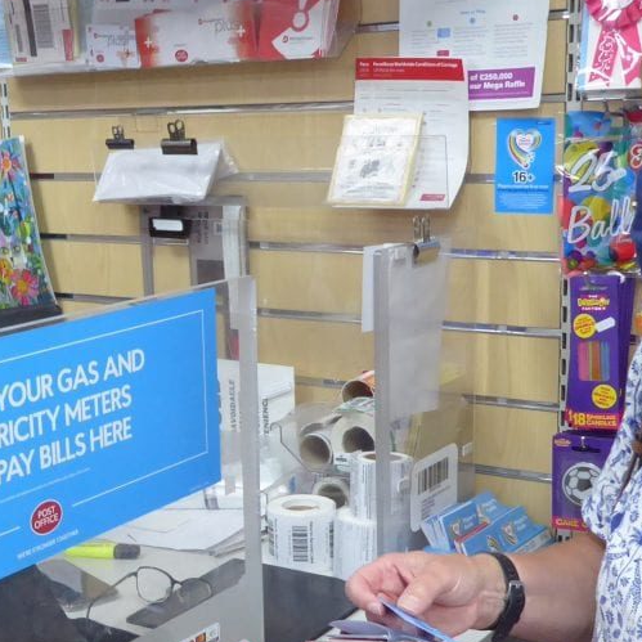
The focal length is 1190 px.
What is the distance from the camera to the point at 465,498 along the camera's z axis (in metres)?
2.41

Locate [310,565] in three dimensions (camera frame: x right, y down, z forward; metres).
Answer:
(-0.02, 0.44, 2.11)

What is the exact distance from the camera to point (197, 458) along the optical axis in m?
1.66

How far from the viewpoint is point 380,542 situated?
209cm

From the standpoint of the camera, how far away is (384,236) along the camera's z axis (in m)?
2.44

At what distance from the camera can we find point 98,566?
1.55 metres

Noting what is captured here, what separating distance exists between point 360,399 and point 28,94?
4.35 ft

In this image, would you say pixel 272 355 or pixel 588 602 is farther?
pixel 272 355

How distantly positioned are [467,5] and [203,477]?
1.12 meters

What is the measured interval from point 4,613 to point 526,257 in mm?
1285

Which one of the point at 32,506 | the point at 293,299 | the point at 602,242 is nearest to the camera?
the point at 32,506

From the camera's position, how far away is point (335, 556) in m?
2.12

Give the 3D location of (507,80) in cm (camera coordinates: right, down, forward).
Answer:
(34, -44, 228)

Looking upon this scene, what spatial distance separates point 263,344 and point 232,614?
91 cm

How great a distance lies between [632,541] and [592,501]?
167mm

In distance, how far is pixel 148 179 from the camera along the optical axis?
2.71 m

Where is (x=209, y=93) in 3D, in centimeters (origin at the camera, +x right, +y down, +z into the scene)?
(-25, -50, 268)

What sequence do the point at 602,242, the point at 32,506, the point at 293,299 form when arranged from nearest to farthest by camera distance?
the point at 32,506, the point at 602,242, the point at 293,299

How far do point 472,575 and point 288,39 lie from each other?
4.51 feet

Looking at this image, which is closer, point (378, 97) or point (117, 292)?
point (378, 97)

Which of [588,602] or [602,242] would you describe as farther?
[602,242]

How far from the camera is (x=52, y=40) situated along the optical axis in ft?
9.29

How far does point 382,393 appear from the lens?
208cm
